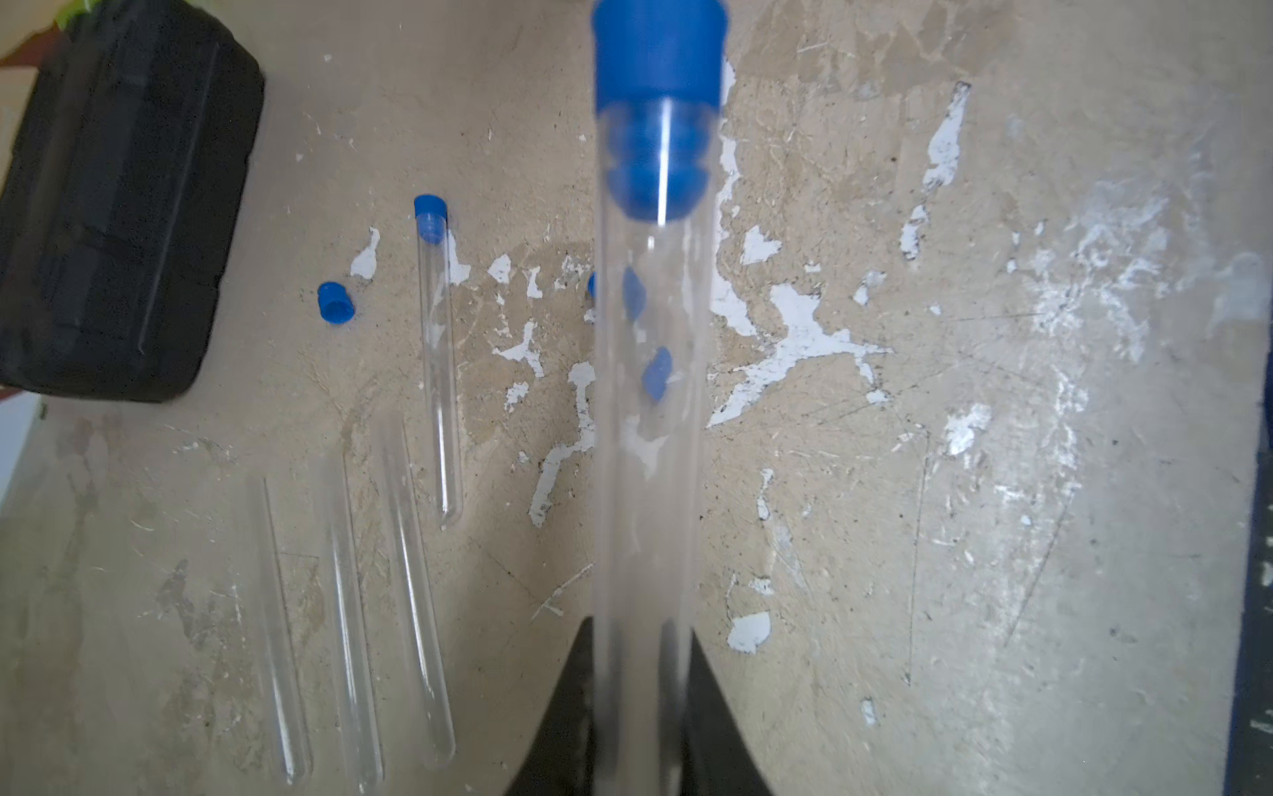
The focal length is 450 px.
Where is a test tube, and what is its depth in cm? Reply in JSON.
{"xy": [431, 208], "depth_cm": 23.8}
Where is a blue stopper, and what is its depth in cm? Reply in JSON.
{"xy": [333, 300], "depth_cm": 25.1}
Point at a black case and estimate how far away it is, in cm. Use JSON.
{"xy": [134, 139], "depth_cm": 26.3}
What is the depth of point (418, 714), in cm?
20.3
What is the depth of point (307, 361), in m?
0.268
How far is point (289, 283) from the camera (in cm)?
28.5
